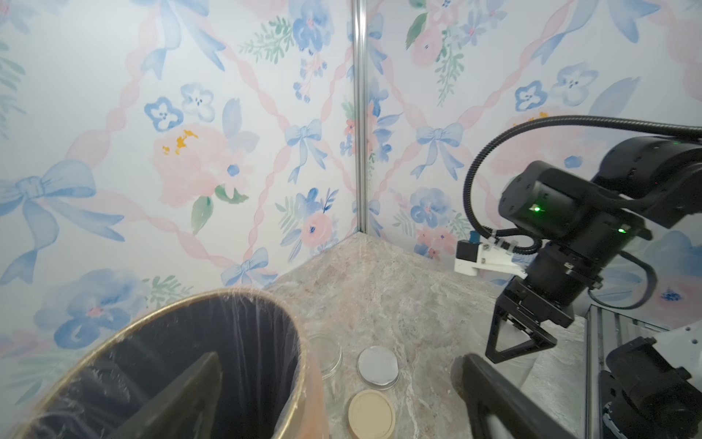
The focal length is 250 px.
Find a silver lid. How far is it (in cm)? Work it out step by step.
Position in the image: (378, 371)
Opposite edges: (357, 367), (398, 367)
Size in the image = 398 - 357 = 41 px
True size ≈ 8.0 cm
Distance from the camera = focal length × true size / size in the image = 250 × 8.0 / 41 = 48.8 cm
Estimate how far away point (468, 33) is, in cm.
60.1
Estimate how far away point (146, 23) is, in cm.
44.2
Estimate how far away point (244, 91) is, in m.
0.59
